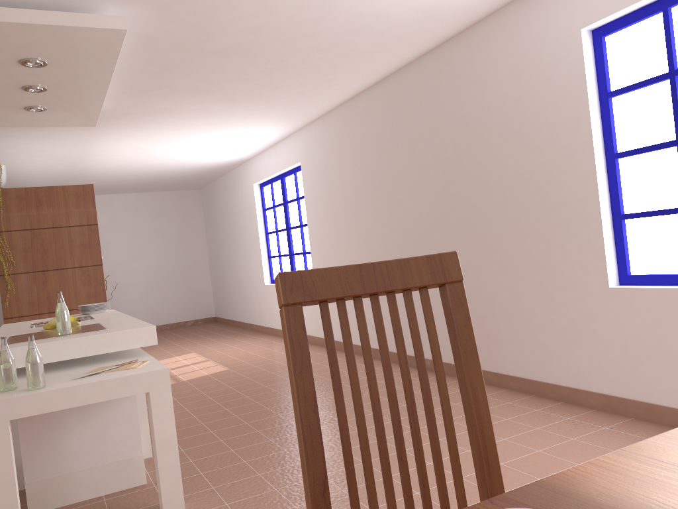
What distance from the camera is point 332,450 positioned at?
127 inches

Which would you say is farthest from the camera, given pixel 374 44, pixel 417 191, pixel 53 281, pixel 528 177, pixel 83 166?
pixel 83 166

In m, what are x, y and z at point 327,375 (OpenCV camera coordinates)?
(-0.10, 1.06, 5.16)

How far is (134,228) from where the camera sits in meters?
10.4

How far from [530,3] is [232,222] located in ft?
21.8

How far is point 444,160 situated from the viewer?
4.42 meters

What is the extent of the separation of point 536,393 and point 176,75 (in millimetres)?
3369

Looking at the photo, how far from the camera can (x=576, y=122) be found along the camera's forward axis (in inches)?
131

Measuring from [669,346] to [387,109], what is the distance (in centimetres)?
298

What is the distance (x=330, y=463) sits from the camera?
302 centimetres

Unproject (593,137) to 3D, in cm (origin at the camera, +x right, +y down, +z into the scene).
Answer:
(141, -65, 324)

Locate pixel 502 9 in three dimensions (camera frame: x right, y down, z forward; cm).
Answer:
(104, -156, 374)

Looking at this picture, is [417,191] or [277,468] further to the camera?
[417,191]

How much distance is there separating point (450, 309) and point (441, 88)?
3634 millimetres

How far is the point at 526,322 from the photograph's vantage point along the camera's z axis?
3.84 metres

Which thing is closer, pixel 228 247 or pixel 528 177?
pixel 528 177

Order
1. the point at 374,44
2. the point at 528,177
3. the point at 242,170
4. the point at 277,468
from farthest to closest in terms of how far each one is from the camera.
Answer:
the point at 242,170 → the point at 374,44 → the point at 528,177 → the point at 277,468

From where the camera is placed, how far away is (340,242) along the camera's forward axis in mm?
6101

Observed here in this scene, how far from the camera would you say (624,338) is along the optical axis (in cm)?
319

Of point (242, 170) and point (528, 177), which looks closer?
point (528, 177)

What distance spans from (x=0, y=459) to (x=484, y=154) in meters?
3.26

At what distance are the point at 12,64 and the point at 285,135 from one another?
378 centimetres

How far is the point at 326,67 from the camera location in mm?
4544
